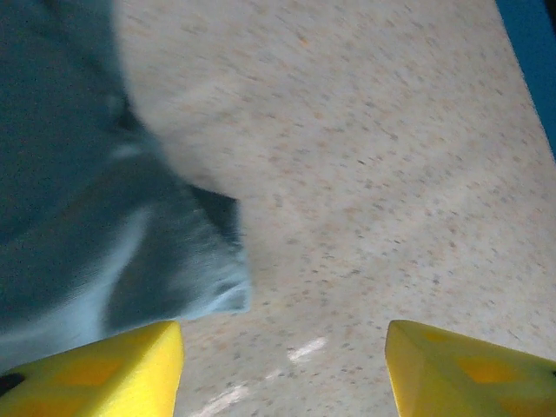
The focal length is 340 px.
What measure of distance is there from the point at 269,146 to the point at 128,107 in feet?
0.260

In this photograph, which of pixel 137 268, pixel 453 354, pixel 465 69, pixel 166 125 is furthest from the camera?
pixel 465 69

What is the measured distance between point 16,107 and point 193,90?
8.4 cm

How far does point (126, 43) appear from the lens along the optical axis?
0.180m

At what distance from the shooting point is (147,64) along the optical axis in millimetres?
183

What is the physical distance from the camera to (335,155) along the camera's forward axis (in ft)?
0.683

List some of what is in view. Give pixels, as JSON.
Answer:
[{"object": "t-shirt", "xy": [174, 269]}]

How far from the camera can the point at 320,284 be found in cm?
20.6

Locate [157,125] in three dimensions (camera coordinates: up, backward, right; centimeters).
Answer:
(4.7, -18.4, -6.6)

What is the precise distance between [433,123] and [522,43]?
0.329ft

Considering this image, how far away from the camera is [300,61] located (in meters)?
0.203

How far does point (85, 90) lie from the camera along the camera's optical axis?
17.2cm

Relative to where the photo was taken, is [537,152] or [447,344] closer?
[447,344]

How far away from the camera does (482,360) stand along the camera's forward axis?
0.070 metres

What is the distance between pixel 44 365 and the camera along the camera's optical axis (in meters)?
0.068

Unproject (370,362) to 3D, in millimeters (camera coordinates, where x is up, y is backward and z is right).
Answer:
(-95, -214, 58)

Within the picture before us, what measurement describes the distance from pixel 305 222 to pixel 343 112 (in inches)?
2.84

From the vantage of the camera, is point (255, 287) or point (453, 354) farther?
point (255, 287)
